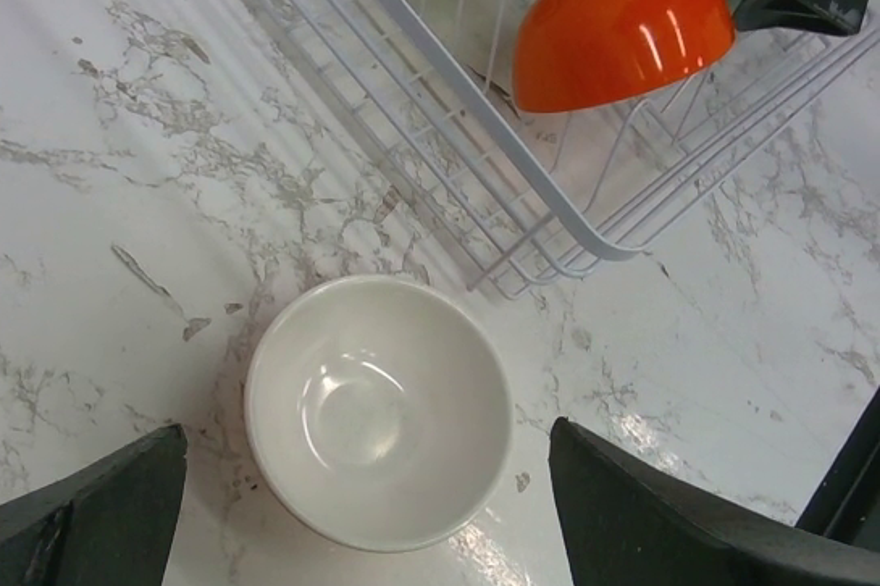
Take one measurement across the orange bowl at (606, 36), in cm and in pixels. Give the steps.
Actual size ≈ 10.1 cm
Edges: (517, 41), (732, 41)
Size in pixels = 732 - 517 = 215 px
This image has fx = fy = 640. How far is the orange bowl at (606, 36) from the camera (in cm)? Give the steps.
Distance from the camera = focal length * actual size / size in pixels = 640 * 10.1 / 215 = 30.1 cm
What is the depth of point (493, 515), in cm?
32.2
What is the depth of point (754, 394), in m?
0.387
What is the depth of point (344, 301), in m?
0.283
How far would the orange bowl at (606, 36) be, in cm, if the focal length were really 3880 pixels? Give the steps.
Distance from the camera = focal length * actual size / size in pixels = 3880 * 10.1 / 215 = 182.3 cm
